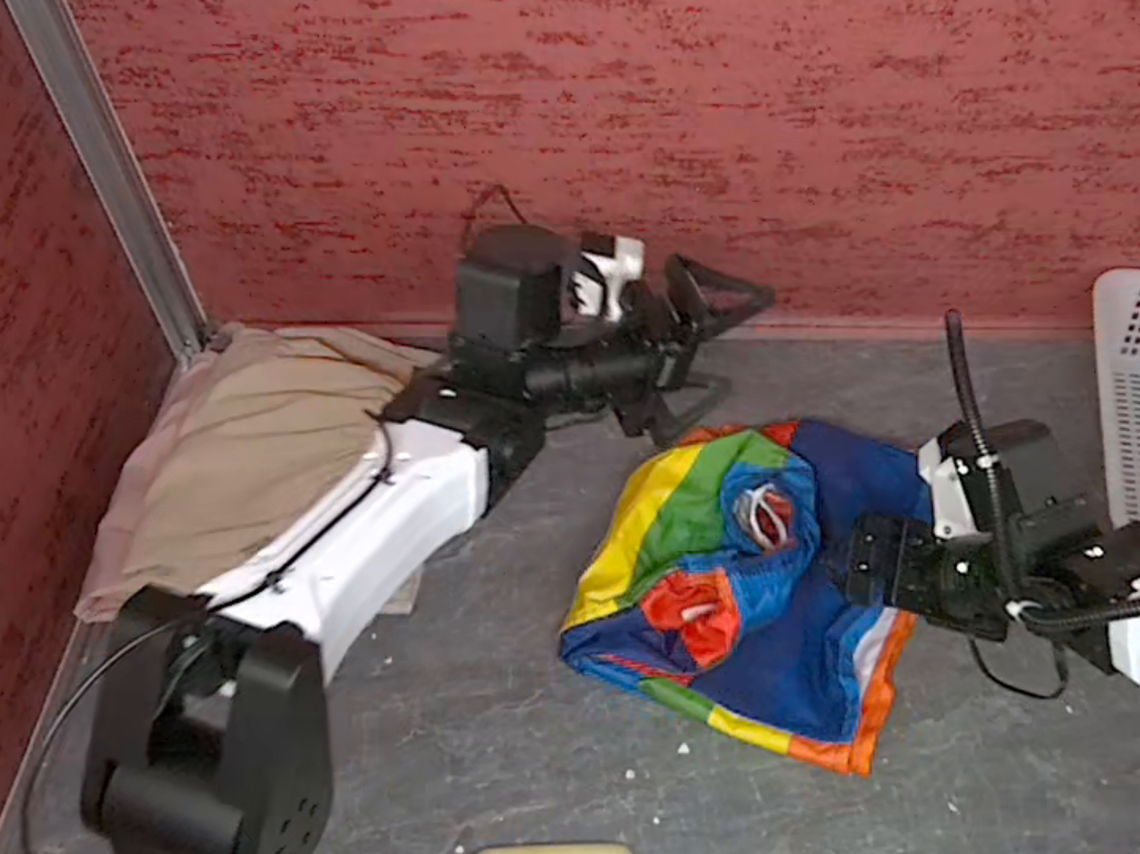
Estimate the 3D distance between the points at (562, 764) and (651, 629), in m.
0.131
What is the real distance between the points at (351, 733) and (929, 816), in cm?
47.5
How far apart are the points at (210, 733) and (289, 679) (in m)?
0.078
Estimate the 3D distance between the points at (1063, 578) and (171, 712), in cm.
47.5
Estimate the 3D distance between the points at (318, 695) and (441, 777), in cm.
44.2
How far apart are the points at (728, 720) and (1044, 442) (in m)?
0.374
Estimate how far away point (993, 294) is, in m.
1.247
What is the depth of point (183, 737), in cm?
51.7
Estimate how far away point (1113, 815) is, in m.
0.916
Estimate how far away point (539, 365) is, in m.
0.740
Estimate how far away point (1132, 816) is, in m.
0.912
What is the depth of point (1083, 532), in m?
0.704
